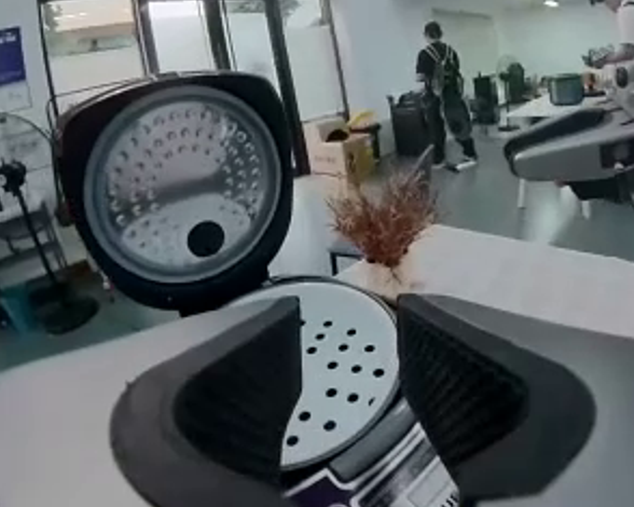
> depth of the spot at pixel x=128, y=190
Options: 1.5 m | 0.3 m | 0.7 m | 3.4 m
0.3 m
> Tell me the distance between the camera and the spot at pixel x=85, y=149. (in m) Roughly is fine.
0.3 m
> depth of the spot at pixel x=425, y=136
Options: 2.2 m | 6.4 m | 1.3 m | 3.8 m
3.8 m
